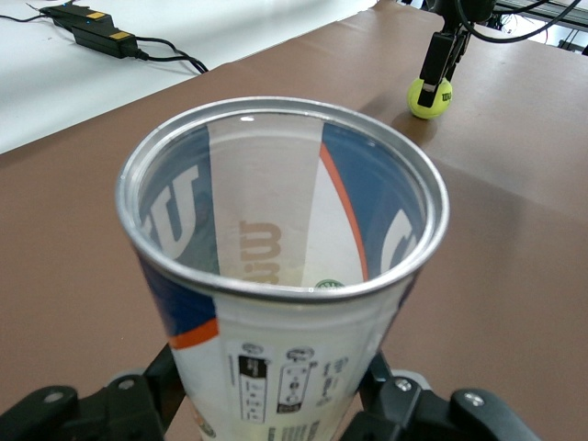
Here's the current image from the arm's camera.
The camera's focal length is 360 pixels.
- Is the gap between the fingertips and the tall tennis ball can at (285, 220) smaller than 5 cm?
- nope
